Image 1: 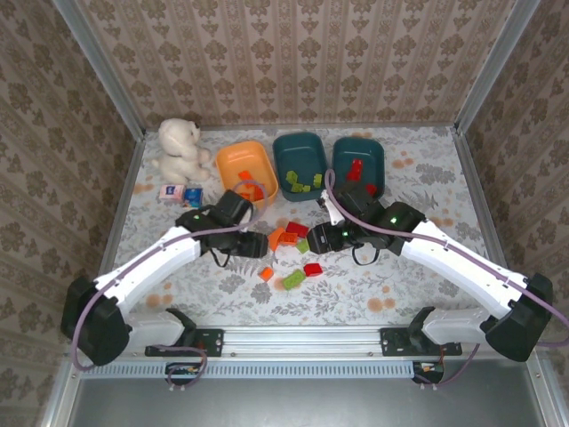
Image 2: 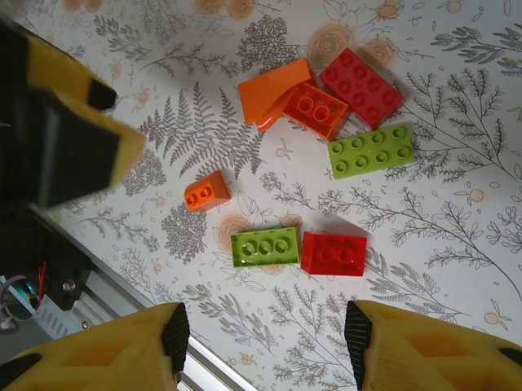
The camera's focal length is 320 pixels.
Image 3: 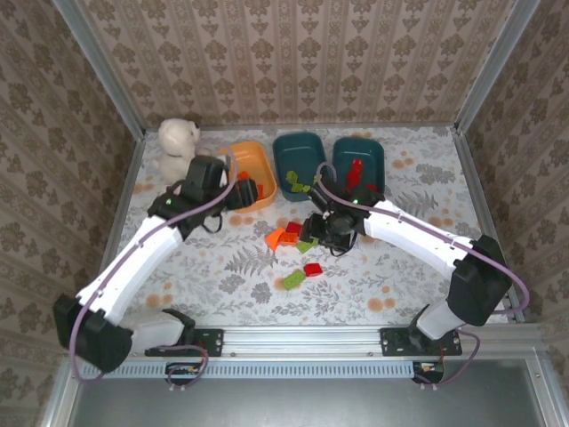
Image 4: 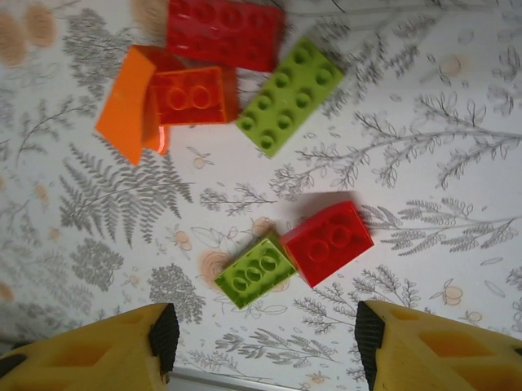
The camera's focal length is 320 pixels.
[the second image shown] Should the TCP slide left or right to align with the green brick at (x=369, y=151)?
Right, as far as I can tell.

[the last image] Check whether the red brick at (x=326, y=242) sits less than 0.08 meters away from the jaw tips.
No.

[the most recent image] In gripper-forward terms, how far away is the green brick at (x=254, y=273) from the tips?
Close to 0.118 meters.

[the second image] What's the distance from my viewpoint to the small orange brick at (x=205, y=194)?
It's roughly 0.293 meters from the lens.

